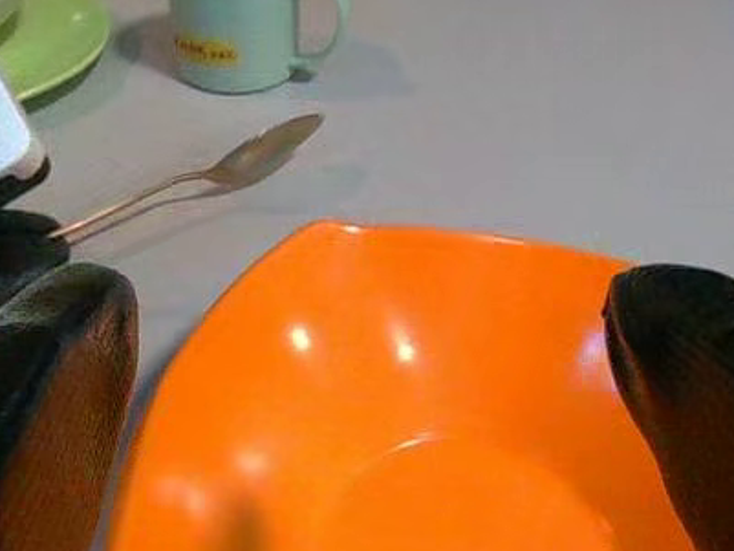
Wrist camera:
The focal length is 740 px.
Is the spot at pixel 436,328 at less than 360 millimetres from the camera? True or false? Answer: true
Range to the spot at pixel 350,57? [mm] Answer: 439 millimetres
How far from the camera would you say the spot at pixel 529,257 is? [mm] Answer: 231 millimetres
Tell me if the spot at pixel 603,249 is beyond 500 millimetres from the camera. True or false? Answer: false
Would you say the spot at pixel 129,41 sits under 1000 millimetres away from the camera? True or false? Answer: true
